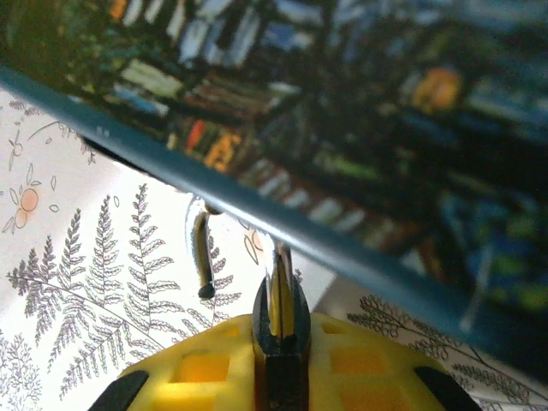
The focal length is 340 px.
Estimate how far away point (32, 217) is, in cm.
15.7
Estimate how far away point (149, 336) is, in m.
0.121
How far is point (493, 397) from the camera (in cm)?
7.9
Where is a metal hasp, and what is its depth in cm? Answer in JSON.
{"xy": [280, 307], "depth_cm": 7.4}
